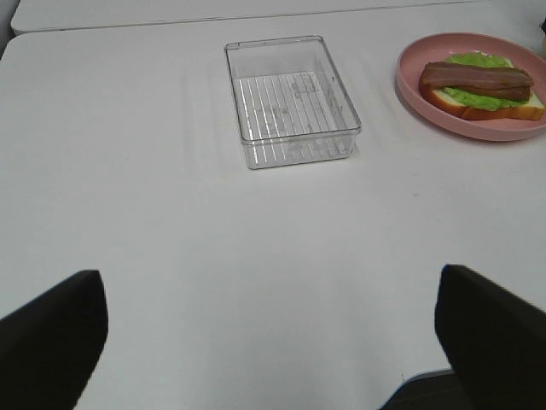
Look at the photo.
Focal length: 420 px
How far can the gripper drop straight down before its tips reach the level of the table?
24.0 cm.
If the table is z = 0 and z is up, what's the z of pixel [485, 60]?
3.1 cm.
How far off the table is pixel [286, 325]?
0.0 cm.
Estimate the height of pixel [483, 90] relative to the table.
3.4 cm.
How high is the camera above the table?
35.2 cm.
